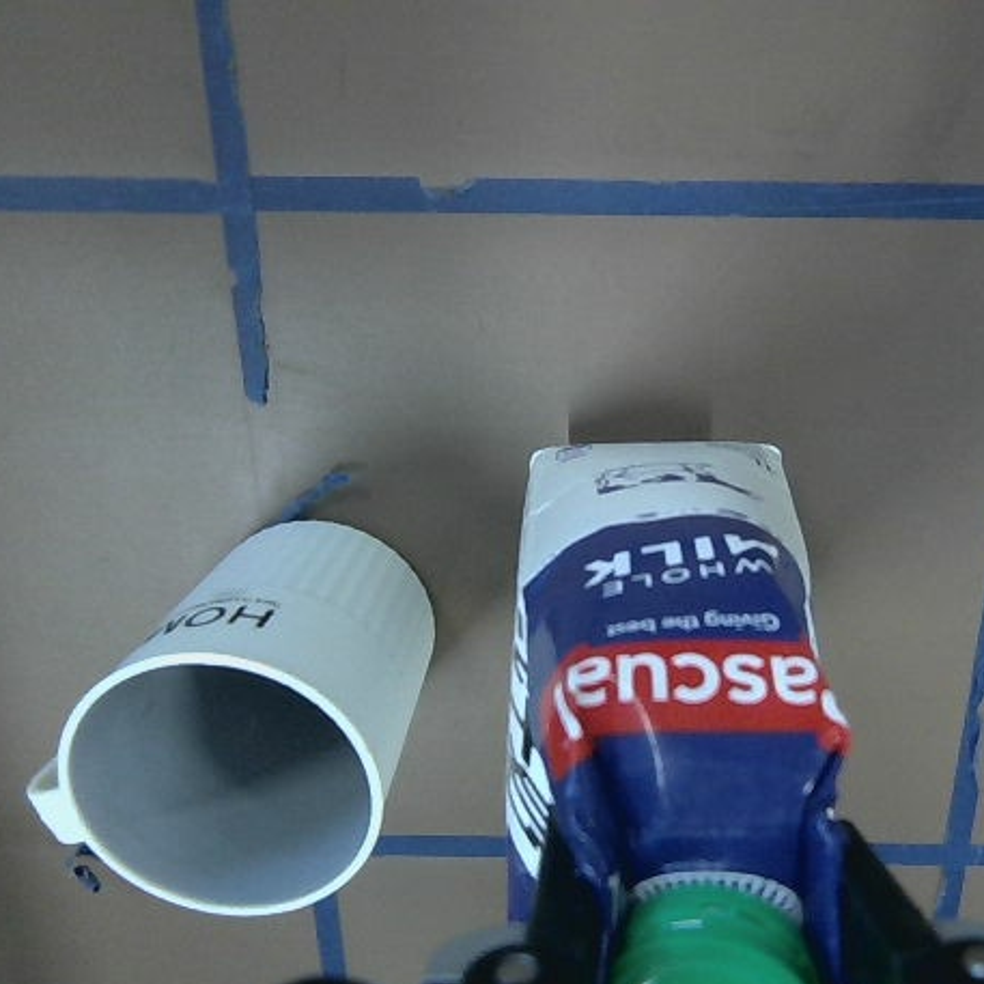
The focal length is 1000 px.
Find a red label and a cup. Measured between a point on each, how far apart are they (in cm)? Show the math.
Red label: pixel (685, 683), depth ≈ 14.9 cm
Cup: pixel (222, 769), depth ≈ 31.4 cm
Gap across the image ≈ 15.0 cm
Depth gap = 31.4 − 14.9 = 16.5 cm
Straight-line distance = √(gap across the image² + depth gap²) = √(15.0² + 16.5²) = 22.3 cm
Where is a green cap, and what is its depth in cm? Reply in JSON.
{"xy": [715, 959], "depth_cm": 12.8}
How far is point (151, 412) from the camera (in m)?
0.320
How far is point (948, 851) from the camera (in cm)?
38.4
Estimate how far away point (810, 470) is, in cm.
32.6
